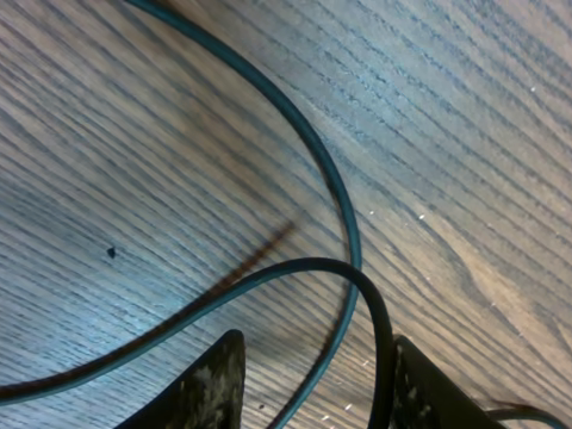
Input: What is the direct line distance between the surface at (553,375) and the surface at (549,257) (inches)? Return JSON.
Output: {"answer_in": 2.6}
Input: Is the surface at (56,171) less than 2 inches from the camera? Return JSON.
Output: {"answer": false}
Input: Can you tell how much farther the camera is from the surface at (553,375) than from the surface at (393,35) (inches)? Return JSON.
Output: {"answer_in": 2.1}
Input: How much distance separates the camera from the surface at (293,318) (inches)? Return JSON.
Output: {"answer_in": 5.7}
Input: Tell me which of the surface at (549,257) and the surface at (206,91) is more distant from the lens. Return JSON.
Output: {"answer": "surface at (549,257)"}
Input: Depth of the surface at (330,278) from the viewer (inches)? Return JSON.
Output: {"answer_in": 5.6}
